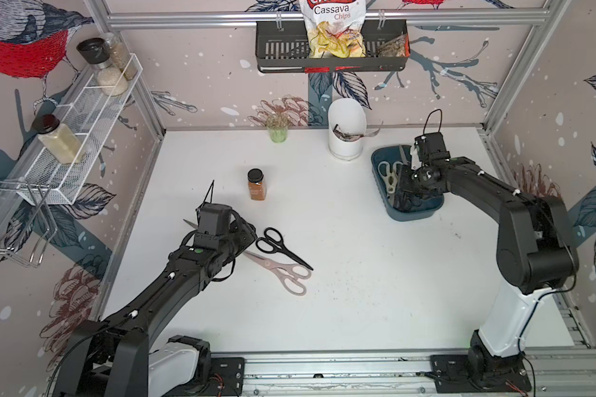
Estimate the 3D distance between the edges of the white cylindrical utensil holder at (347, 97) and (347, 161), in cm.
20.6
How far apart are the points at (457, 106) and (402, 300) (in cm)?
71.6
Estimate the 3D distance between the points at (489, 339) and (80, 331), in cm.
66.1
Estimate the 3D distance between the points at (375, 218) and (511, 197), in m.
0.47
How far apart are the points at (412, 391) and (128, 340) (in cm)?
61.6
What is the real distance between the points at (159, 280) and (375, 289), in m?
0.54
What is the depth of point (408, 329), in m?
0.83
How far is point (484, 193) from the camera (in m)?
0.61
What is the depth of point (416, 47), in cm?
105.1
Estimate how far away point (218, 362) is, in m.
0.76
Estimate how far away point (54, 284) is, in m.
0.78
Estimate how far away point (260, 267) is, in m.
0.91
